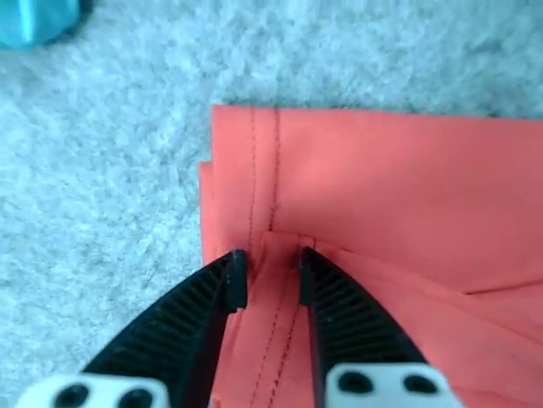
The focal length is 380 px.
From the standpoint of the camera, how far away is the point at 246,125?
0.111 m

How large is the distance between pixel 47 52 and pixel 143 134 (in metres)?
0.033

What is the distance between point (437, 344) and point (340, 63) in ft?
0.318

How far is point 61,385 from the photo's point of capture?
0.240 ft

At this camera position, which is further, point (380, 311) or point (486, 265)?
point (486, 265)

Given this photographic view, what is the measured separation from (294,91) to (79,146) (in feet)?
0.220

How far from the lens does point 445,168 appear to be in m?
0.112

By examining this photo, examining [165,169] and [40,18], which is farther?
[165,169]

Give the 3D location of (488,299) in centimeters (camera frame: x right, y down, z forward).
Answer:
(7.3, 3.2, 12.5)

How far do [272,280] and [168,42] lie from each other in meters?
0.079

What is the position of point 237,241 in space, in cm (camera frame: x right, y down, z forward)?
(-0.7, 1.4, 12.3)

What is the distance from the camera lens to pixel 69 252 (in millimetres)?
131

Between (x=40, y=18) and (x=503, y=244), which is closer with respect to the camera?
(x=40, y=18)

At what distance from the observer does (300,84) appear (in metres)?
0.111

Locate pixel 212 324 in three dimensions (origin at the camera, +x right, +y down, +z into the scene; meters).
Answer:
(-0.013, 0.032, 0.100)

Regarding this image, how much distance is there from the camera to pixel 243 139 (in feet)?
0.367

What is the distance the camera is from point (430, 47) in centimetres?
10.7

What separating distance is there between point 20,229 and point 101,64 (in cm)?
6.2

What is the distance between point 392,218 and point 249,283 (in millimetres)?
50

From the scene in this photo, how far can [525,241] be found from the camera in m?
0.118

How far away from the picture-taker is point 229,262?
11.7 centimetres
